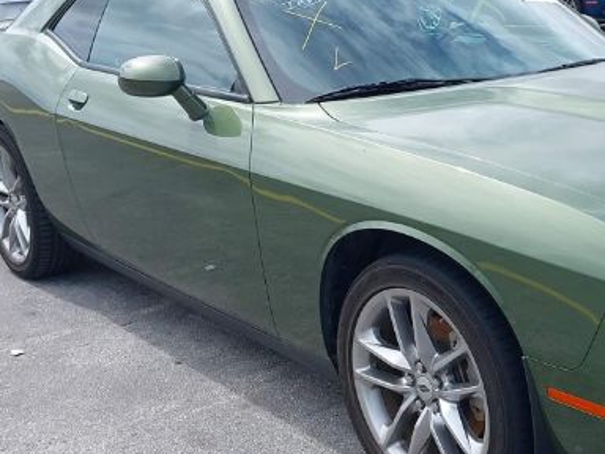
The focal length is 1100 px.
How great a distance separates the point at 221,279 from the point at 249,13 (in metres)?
0.88

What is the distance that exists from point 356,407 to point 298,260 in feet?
1.52

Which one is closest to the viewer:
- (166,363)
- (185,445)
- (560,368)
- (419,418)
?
(560,368)

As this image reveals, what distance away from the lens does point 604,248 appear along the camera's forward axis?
233 centimetres

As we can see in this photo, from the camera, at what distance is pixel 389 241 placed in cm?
297

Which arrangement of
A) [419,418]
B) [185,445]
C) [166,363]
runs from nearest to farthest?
[419,418], [185,445], [166,363]

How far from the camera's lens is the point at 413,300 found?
2856 mm

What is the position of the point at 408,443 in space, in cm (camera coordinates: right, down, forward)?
(30, 61, 309)

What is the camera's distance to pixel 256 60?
11.7ft

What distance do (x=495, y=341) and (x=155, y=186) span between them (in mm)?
1713

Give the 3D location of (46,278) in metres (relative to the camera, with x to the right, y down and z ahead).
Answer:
(-1.23, 0.25, 5.48)

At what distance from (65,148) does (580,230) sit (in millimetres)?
2721

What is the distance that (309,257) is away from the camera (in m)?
3.21

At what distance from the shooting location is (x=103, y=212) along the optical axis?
4.45 meters

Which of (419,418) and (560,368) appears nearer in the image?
(560,368)

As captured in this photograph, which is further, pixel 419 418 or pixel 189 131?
pixel 189 131

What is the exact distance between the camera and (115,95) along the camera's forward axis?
4241mm

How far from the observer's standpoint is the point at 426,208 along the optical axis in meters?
2.76

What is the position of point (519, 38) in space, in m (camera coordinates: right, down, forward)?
(0.78, -0.68, 3.95)

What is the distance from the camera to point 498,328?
2.62 meters

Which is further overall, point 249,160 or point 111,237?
point 111,237

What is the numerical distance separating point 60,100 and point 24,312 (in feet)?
3.44

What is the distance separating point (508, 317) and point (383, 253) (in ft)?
1.89
